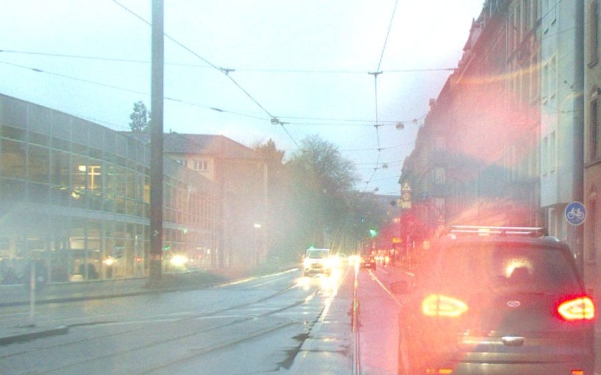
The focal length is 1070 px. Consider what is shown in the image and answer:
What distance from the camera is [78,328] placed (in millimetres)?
22641

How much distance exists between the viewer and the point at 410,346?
31.1 feet

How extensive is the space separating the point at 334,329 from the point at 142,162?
168 ft

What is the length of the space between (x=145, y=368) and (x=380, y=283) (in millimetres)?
5543

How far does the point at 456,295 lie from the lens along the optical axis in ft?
31.1

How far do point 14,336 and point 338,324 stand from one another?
35.8 feet

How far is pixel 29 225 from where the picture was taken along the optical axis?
145ft

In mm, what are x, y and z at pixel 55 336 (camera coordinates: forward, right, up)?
(20345, -4467, -2624)

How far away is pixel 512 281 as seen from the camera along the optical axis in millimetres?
9473

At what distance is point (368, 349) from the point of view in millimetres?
9455

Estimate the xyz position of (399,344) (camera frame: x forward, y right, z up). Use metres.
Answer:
(9.39, 0.87, -1.32)

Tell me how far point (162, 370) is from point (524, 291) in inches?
236

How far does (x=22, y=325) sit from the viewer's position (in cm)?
2111

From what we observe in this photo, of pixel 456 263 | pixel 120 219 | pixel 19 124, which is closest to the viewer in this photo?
pixel 456 263

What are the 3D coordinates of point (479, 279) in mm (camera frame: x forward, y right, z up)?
(9461, 1588, -783)

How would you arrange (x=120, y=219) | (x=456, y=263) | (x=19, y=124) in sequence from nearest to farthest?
(x=456, y=263) < (x=19, y=124) < (x=120, y=219)

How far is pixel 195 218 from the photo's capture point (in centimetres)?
7804

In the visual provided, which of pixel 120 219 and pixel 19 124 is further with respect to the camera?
pixel 120 219

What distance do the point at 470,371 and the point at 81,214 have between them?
1633 inches

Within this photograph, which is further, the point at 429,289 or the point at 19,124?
the point at 19,124

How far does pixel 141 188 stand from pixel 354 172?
56.7ft

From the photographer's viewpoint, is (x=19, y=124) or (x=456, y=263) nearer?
(x=456, y=263)

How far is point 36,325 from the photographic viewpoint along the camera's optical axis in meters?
21.0
